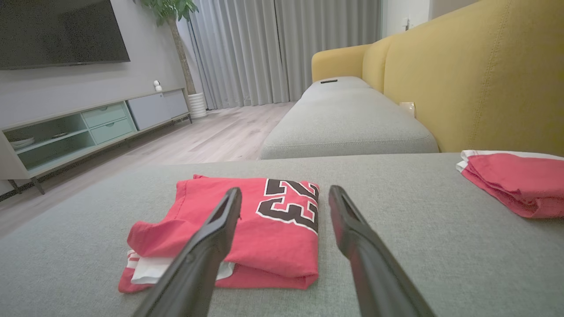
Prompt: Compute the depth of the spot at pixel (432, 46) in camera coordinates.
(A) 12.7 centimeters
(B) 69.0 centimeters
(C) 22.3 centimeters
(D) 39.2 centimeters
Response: B

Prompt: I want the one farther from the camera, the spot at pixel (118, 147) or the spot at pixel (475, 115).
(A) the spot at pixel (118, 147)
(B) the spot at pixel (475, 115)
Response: A

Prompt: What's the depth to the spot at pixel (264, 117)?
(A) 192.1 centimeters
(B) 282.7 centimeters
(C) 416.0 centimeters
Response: B

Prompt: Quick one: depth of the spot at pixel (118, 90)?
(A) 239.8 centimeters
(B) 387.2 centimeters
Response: A

